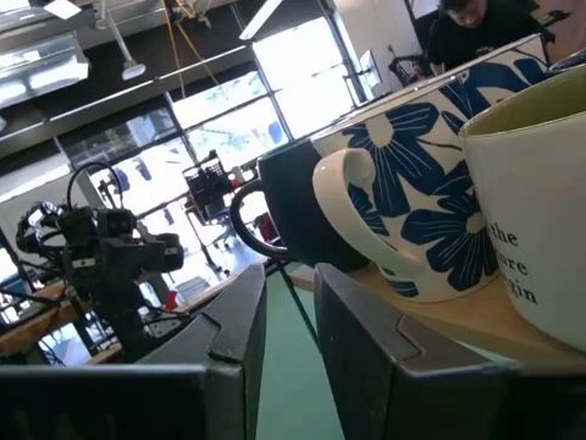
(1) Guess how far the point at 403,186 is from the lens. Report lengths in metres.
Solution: 0.19
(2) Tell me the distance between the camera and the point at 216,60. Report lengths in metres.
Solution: 3.91
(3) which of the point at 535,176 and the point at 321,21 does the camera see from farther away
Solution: point at 321,21
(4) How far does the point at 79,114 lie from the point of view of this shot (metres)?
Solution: 3.51
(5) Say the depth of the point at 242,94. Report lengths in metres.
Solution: 4.02
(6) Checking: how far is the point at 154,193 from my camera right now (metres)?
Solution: 3.71
